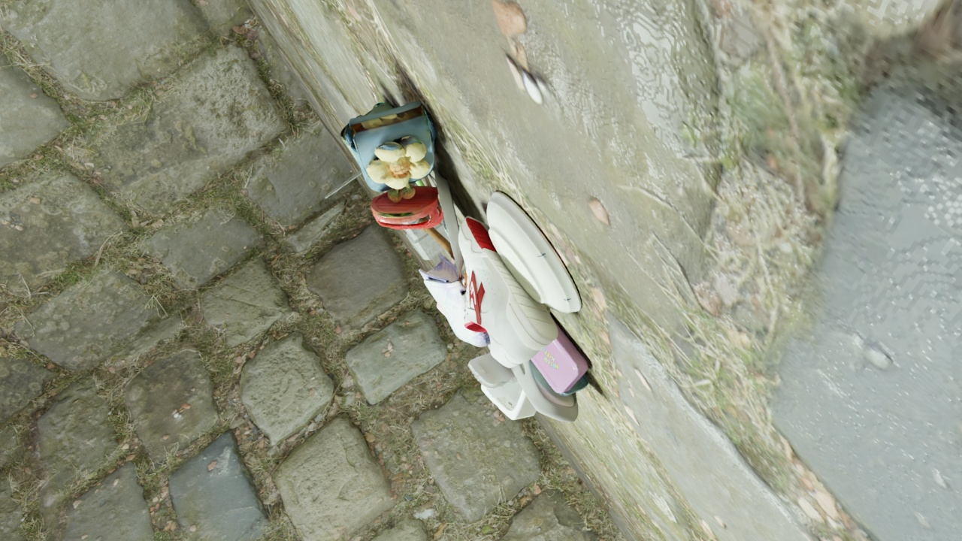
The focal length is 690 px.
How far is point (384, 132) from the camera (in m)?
0.926
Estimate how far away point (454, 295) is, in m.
1.242
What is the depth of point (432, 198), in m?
1.233
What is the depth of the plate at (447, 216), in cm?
112.8
